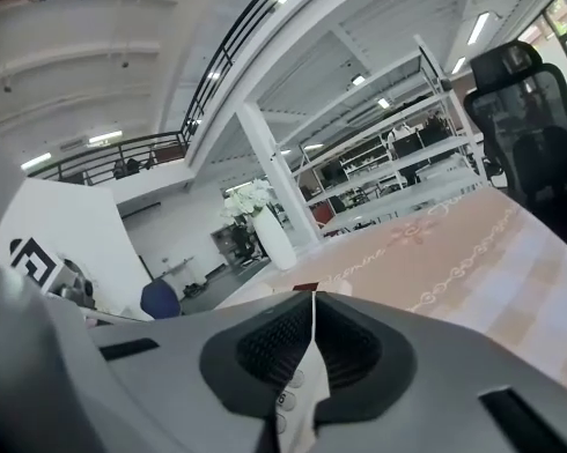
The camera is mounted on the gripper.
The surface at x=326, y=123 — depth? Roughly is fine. The camera sees the surface at x=326, y=123 at a depth of 205 cm.
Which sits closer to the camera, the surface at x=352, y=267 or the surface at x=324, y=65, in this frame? Between the surface at x=352, y=267 and the surface at x=324, y=65, the one that comes first in depth is the surface at x=352, y=267.
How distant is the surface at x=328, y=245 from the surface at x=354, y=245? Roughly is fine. The distance separating the surface at x=354, y=245 and the surface at x=328, y=245 is roughly 11 cm.
